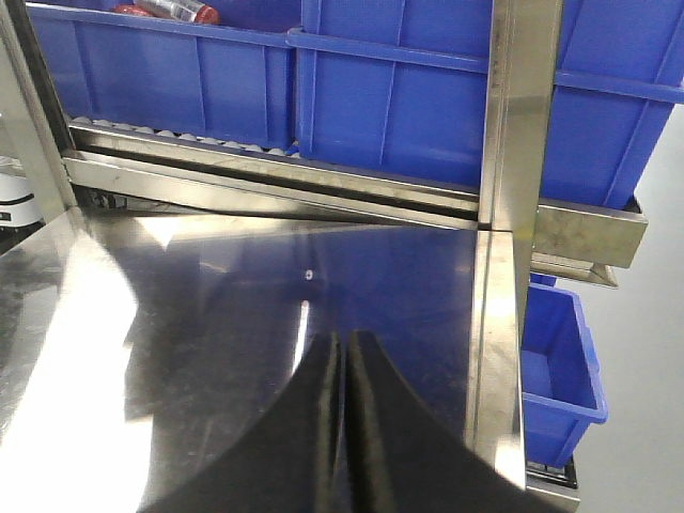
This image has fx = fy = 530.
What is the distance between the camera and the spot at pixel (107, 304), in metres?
0.546 metres.
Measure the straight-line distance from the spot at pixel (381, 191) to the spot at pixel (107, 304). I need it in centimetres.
35.4 centimetres.
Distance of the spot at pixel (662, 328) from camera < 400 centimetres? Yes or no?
Yes.
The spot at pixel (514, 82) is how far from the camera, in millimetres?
535 millimetres.
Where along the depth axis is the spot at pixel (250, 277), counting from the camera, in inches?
22.7 inches.
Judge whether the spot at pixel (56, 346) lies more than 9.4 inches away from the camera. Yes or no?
Yes.
